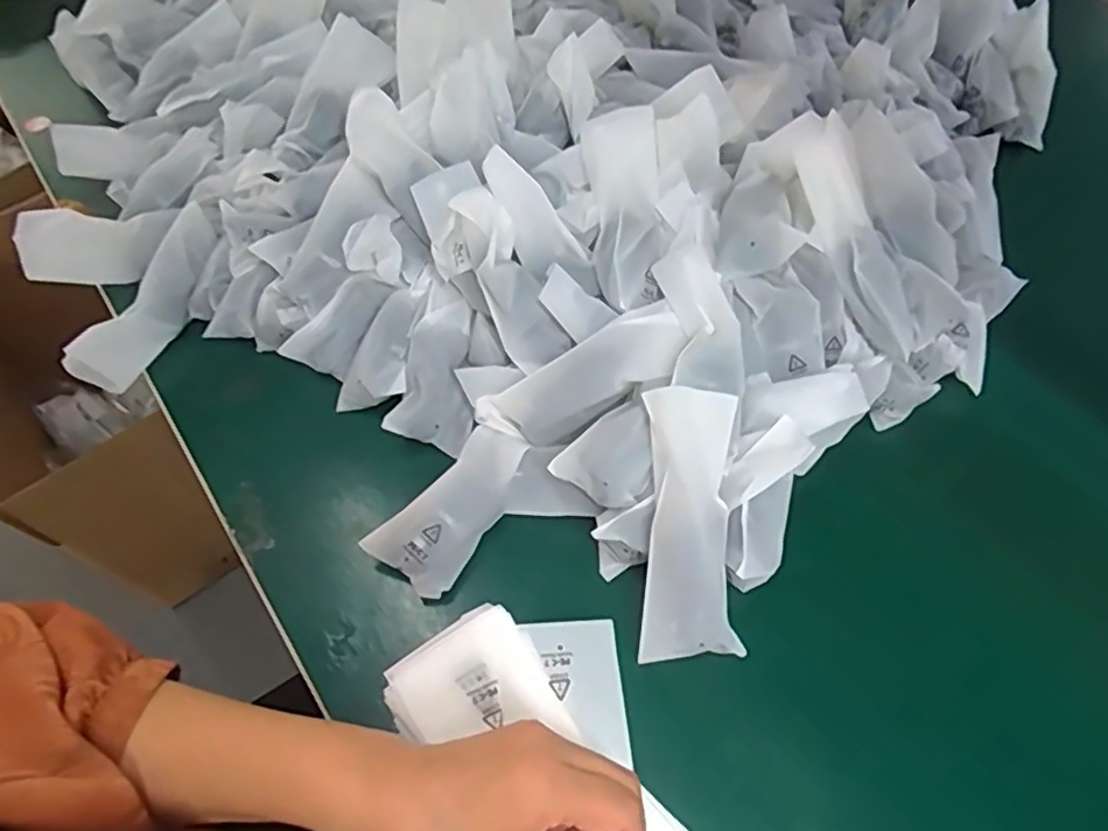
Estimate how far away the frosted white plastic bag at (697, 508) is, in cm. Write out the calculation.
Edges: (683, 387), (692, 656)
True span: about 15.8 cm
Span in the image = sqrt((692 - 683)^2 + (656 - 387)^2) = 269 px
Focal length: about 690 px
Distance from the camera = focal length * true span / span in the image = 690 * 15.8 / 269 = 40.5 cm
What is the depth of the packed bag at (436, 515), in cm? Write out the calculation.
Edges: (398, 570), (527, 443)
True span: about 11.4 cm
Span in the image = sqrt((527 - 398)^2 + (570 - 443)^2) = 181 px
Distance from the camera = focal length * true span / span in the image = 690 * 11.4 / 181 = 43.5 cm
